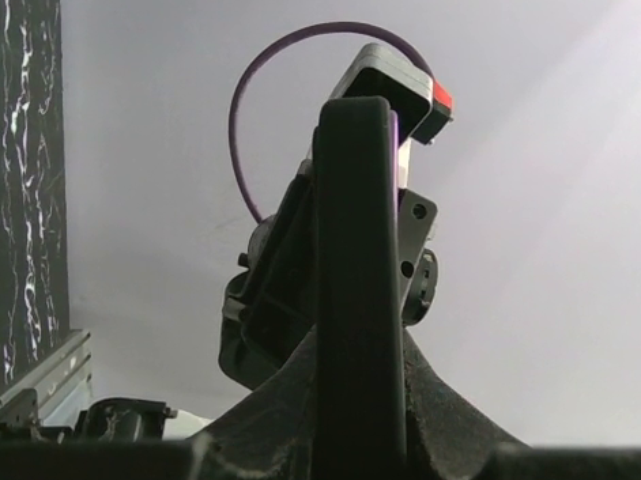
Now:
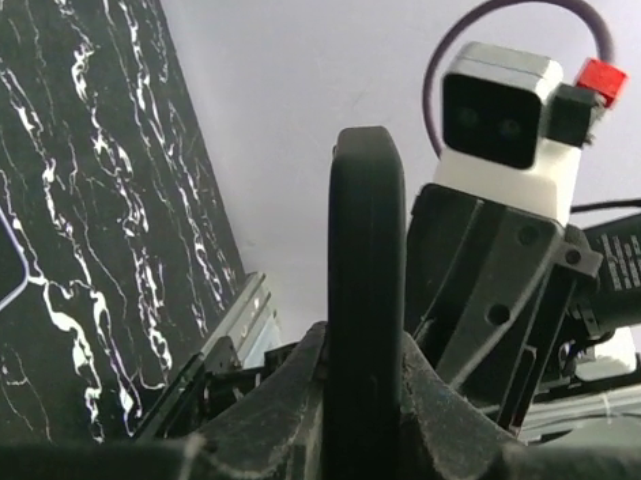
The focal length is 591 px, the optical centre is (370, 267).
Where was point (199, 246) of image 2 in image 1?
[29, 286]
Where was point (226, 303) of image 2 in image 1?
[41, 354]
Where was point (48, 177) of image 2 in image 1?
out of view
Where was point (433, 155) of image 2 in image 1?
hidden
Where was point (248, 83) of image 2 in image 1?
[128, 141]
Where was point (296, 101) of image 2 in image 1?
[172, 170]
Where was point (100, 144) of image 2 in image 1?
out of view
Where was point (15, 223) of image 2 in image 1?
out of view
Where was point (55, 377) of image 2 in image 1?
out of view
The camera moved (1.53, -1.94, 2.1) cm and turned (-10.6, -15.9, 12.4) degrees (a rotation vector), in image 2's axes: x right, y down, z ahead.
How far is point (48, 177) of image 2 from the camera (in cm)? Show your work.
In image 1: out of view, so can't triangulate
Depth ≈ 40.8 cm
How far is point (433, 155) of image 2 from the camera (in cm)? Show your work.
In image 1: hidden, so can't triangulate
Depth ≈ 75.5 cm
